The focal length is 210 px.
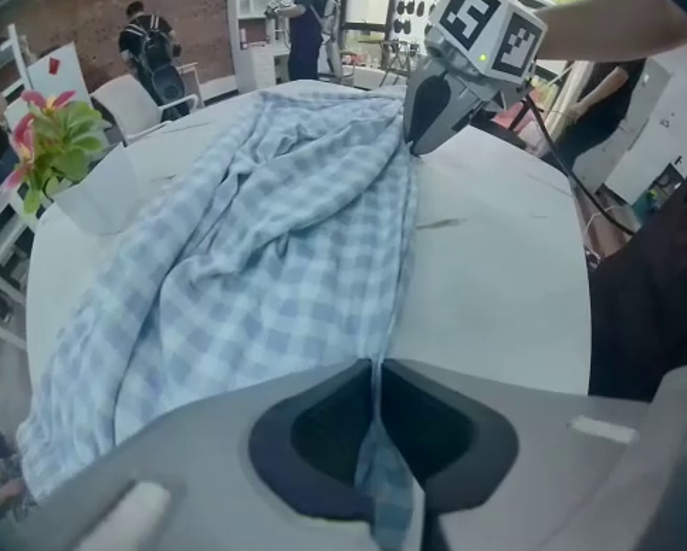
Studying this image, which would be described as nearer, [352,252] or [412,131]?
[352,252]

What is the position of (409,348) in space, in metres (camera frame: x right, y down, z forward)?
(0.037, 0.042, 0.116)

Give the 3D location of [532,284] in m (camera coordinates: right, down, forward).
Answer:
(0.150, 0.011, 0.133)

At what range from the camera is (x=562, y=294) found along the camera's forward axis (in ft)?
0.414

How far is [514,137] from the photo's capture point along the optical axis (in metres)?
1.077

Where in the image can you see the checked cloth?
(381,465)

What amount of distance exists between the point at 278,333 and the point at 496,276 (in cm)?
15.5

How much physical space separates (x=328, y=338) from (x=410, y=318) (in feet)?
0.164

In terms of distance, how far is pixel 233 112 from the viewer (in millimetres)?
323

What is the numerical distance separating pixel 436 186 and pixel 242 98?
48.3 cm

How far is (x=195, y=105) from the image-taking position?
110.2cm

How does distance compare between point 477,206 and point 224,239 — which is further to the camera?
point 477,206

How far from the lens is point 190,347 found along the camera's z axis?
0.111 meters

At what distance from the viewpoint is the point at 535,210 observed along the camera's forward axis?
0.187 metres

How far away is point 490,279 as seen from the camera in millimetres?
135

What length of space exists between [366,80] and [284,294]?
3.834 meters

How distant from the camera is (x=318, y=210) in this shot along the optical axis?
0.148 m

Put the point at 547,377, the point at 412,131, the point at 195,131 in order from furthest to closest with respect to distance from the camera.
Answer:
the point at 195,131 → the point at 412,131 → the point at 547,377
